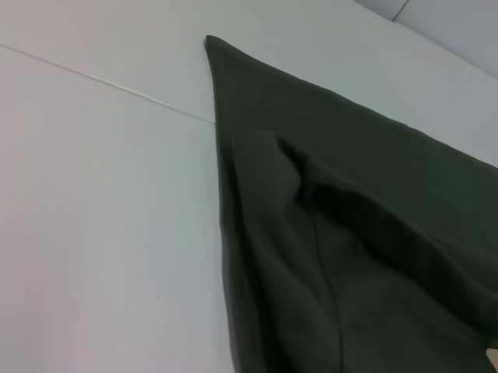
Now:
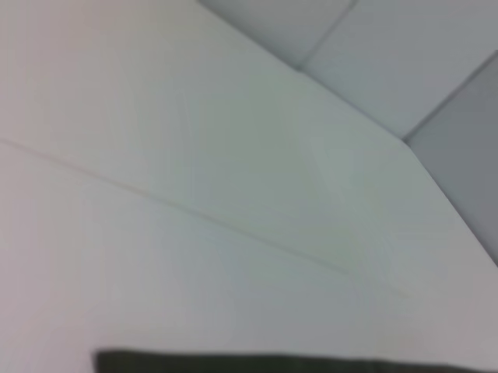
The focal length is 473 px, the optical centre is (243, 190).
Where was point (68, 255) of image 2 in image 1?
[163, 188]
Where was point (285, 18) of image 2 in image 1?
out of view
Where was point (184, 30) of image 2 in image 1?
out of view
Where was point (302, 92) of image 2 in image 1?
[400, 40]
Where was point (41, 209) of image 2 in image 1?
[134, 144]
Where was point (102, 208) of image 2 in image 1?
[195, 146]
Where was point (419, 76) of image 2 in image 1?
out of view
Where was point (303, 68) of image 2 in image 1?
[399, 18]
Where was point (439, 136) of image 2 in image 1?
out of view
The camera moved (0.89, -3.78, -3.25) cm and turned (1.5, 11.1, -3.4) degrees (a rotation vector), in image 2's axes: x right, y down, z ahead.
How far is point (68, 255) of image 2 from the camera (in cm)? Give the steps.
Match in image 1: (163, 188)
Lens distortion: small
Corrected for the turn = (163, 188) rotated by (-1.5, -11.1, 3.4) degrees = (64, 193)
Disparity in y = 193 − 255 = -62 px
Pixels from centre = 193 − 190 = 3 px
Depth = (focal length × move down − pixels from centre × move ahead) ÷ disparity = (473 × (-3.78) − 3 × (-3.25)) ÷ (-62) = (-1787.94 − (-9.75)) ÷ (-62) = -1778.19 ÷ (-62) = 28.7 cm
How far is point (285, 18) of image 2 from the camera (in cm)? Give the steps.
Match in image 1: out of view, so can't triangulate
Depth by eye ≈ 94.8 cm
